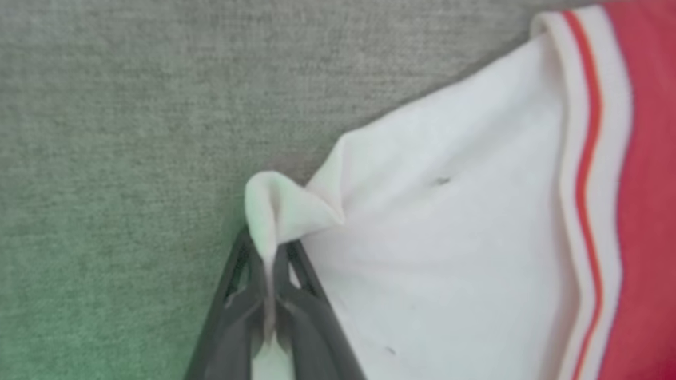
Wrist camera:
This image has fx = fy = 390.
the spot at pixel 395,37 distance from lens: 4 inches
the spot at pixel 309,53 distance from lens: 4 inches
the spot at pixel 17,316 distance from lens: 3 inches
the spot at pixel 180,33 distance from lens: 3 inches
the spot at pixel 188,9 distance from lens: 3 inches
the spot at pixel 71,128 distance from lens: 3 inches
